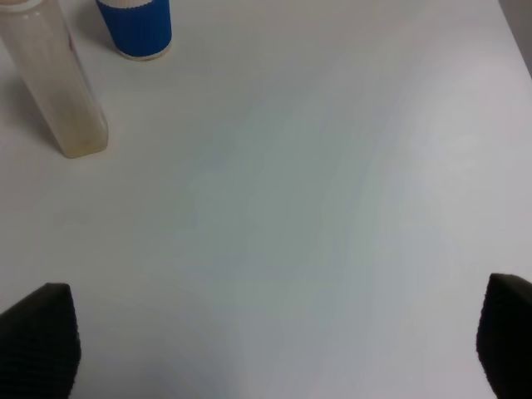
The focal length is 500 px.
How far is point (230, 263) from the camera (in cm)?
37.2
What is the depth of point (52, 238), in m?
0.383
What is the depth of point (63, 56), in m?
0.341
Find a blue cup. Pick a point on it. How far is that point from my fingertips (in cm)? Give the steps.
Where the fingertips would meet: at (283, 331), depth ≈ 12.0 cm
Blue cup: at (134, 24), depth ≈ 45.7 cm
Ahead = object depth - fingertip depth = 45.7 - 12.0 = 33.7 cm
Right of the fingertips ≈ -12.2 cm
Down from the fingertips ≈ -19.2 cm
Straight-line distance = sqrt(ahead^2 + right^2 + down^2) = sqrt(33.7^2 + (-12.2)^2 + (-19.2)^2) = 40.7 cm
